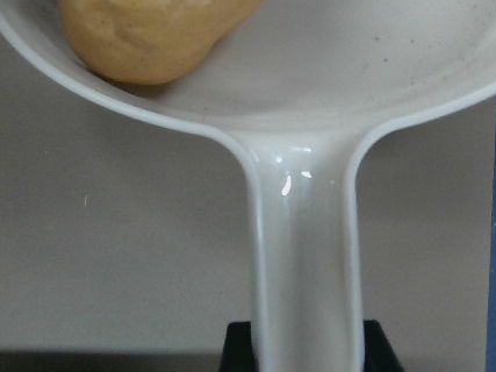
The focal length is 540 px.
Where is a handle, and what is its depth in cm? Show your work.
Pixel: (308, 317)
Opposite edges: (256, 289), (360, 285)
Size in the image = √((360 − 256)² + (289 − 285)²) = 104 px
True size ≈ 2.7 cm
Depth = focal length × true size / size in the image = 540 × 2.7 / 104 = 14.0 cm
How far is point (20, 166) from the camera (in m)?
0.233
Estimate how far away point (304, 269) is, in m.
0.146
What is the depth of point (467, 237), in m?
0.228
